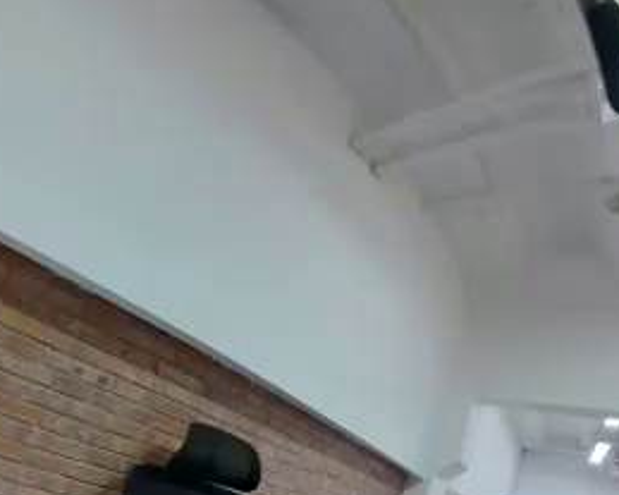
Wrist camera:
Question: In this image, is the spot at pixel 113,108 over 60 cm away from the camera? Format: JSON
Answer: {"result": true}

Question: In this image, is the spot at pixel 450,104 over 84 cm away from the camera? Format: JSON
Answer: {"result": true}

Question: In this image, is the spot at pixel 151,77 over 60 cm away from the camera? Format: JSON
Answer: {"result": true}

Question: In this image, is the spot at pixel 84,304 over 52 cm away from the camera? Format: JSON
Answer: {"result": true}

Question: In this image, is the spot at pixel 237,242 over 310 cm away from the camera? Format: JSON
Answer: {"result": false}

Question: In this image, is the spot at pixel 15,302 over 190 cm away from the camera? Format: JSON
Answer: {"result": false}

